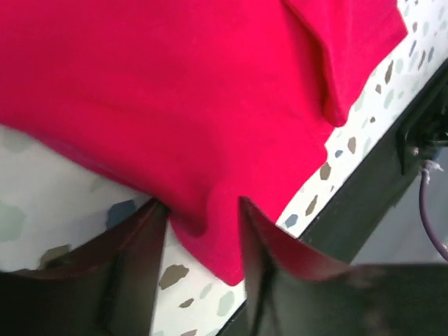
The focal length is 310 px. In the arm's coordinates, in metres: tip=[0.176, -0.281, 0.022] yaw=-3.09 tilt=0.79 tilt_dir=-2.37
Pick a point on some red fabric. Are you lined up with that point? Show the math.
Red fabric: at (184, 78)
Spot straight below the gripper: (190, 194)
Error right in the image ≈ -0.001 m
Error up in the image ≈ 0.057 m
Image right, in the arm's axes = (cos(yaw), sin(yaw)) = (cos(-3.09), sin(-3.09)) = (-0.999, -0.052)
Image up, in the arm's axes = (-sin(yaw), cos(yaw)) = (0.052, -0.999)
Move = error right × image right + error up × image up = -0.001 × (-0.999, -0.052) + 0.057 × (0.052, -0.999) = (0.004, -0.057) m
Target = tip + move = (0.176, -0.281) + (0.004, -0.057) = (0.180, -0.338) m
Length of the move = √(0.004² + (-0.057)²) = 0.057 m
Lined up (within 0.02 m)? 0.057 ≥ 0.02, so no
